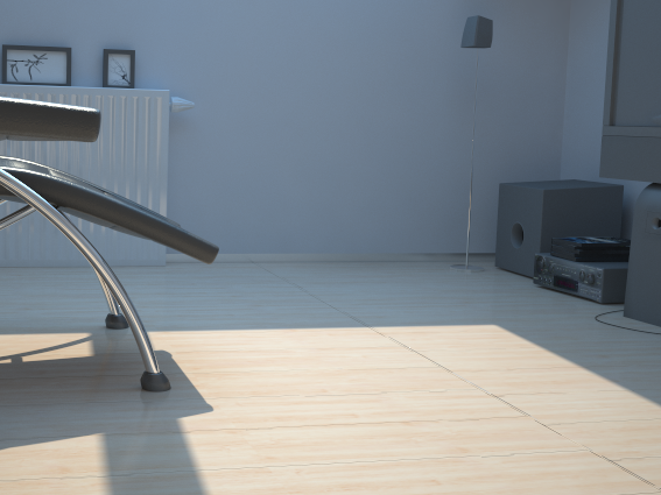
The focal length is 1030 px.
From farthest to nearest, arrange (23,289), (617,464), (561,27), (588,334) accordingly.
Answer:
1. (561,27)
2. (23,289)
3. (588,334)
4. (617,464)

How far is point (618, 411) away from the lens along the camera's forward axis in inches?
102

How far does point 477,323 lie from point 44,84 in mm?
2166

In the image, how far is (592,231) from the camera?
4.75m

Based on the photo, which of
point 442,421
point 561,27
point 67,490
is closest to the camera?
point 67,490

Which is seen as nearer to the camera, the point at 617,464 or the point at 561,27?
the point at 617,464

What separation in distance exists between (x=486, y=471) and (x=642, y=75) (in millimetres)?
2231

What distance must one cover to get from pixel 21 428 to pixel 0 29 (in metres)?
2.71

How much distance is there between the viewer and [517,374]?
2.93 metres

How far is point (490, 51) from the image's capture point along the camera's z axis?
204 inches

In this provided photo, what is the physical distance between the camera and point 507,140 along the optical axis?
527cm

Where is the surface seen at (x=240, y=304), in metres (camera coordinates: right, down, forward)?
(-0.33, 0.21, 3.79)

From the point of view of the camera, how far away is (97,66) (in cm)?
456

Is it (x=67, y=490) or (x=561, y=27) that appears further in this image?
(x=561, y=27)

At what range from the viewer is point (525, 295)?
430 centimetres

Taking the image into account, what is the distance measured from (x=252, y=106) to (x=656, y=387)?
2529mm

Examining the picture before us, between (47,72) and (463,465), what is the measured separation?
3026 mm

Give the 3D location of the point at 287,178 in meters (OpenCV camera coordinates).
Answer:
(-0.21, -0.33, 4.92)

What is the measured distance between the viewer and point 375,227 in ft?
16.7

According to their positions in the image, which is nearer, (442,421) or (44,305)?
(442,421)

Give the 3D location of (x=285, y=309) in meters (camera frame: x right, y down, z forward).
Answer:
(-0.17, 0.22, 3.74)

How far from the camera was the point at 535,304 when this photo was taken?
408 centimetres

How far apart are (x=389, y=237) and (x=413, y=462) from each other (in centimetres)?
305
